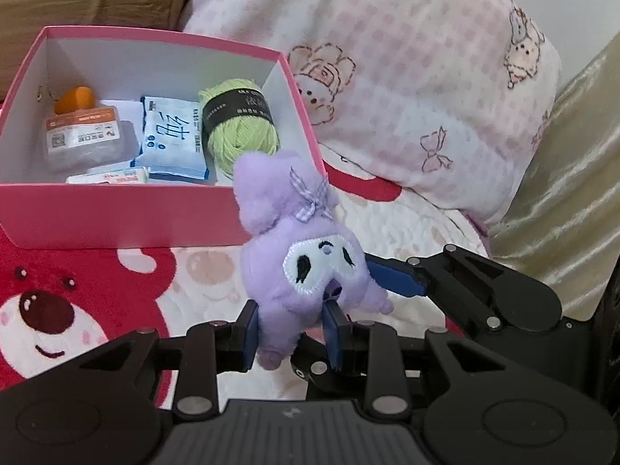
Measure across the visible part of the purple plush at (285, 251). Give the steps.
True span ≈ 9.6 cm
Opposite edges: (239, 157), (319, 320)
Span in pixels = √((319 − 239)² + (320 − 157)²) = 182 px
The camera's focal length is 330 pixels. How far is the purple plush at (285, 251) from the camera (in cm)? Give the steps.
Depth = focal length × true span ÷ span in pixels = 330 × 9.6 ÷ 182 = 17.4 cm
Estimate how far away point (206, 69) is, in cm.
35.2
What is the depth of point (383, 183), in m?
0.496
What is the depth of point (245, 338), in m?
0.107
